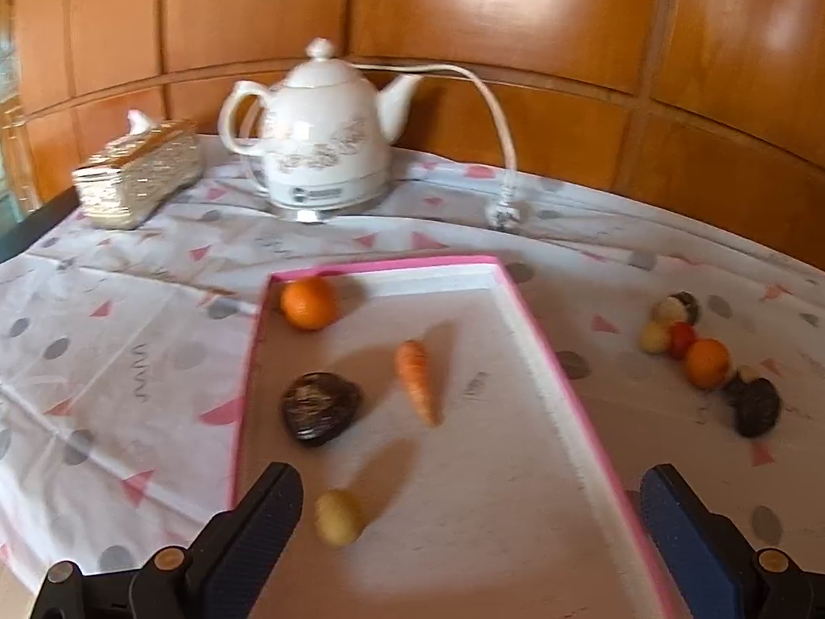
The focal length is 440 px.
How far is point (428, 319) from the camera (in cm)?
32.9
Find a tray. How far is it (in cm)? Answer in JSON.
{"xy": [503, 563], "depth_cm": 19.6}
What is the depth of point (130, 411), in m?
0.235
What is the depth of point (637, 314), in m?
0.374
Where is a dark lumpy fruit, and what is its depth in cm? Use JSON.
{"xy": [321, 403], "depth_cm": 23.0}
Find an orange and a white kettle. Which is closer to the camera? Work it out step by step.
Orange: at (309, 303), depth ≈ 29.1 cm
White kettle: at (329, 132), depth ≈ 39.0 cm
Comparison: 29.1 < 39.0
Answer: orange
